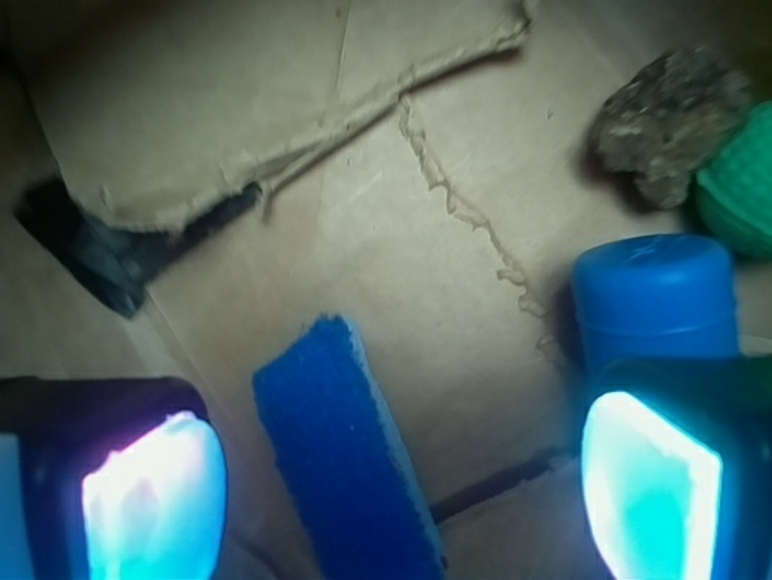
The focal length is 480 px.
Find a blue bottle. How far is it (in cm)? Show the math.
Pixel: (655, 298)
Edge pixels: (573, 312), (734, 289)
Apparent size = √((734 − 573)² + (312 − 289)²) = 163 px
Real size ≈ 3.4 cm
Distance = focal length × real size / apparent size = 480 × 3.4 / 163 = 10.0 cm
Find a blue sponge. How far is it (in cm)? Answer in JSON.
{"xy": [346, 450], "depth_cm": 11.2}
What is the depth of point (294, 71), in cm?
14.2
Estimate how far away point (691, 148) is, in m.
0.112
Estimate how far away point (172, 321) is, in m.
0.141
